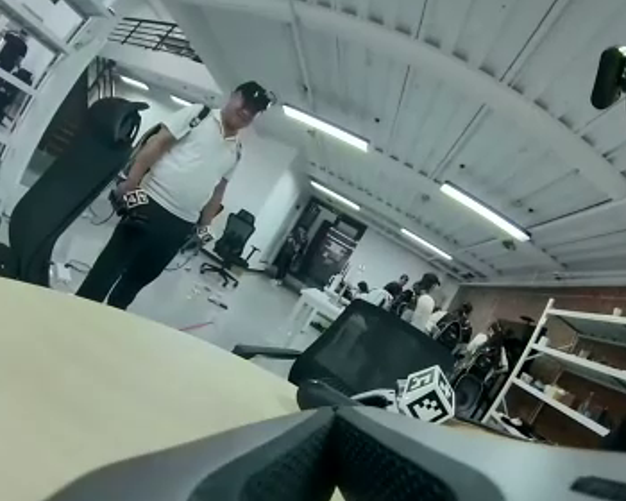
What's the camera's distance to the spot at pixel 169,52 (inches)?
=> 182.3 in
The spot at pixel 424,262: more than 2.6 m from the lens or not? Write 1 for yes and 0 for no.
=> 1
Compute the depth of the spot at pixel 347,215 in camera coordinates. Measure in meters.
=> 4.942 m
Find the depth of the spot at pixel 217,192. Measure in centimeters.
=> 151.5 cm
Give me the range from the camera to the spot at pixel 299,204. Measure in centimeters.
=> 503.6 cm
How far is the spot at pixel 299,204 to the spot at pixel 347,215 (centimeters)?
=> 92.1 cm
